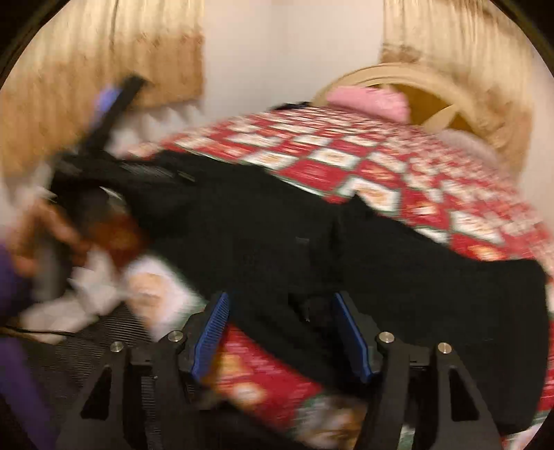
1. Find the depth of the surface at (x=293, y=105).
159.5 centimetres
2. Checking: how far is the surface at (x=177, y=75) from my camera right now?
102.0 centimetres
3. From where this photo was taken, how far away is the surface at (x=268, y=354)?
11.9 centimetres
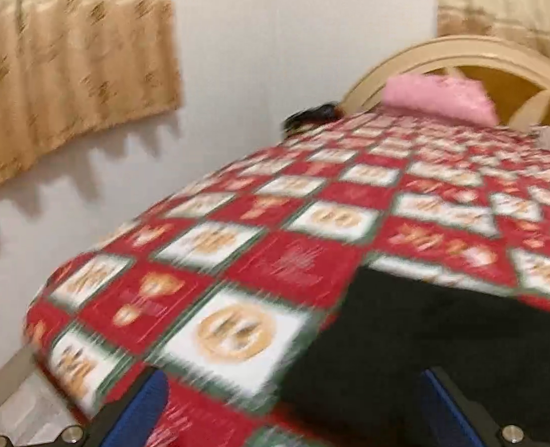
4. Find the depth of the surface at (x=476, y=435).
5.2 centimetres
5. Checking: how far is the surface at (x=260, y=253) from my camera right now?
28.5 centimetres
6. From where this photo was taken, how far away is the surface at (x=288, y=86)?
198.0 centimetres
